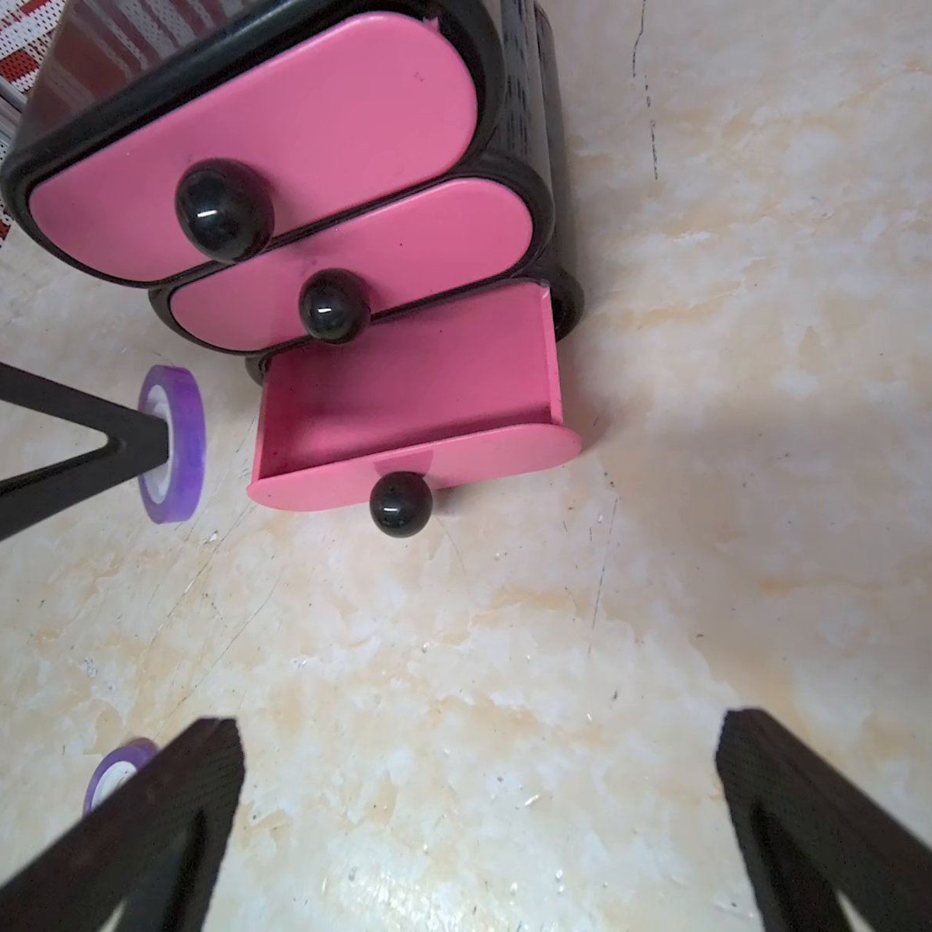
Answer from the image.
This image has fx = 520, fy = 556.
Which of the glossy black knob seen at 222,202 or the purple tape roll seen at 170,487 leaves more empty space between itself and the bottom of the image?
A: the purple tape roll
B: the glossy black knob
B: the glossy black knob
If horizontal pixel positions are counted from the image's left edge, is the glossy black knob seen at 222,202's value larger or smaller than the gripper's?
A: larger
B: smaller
B: smaller
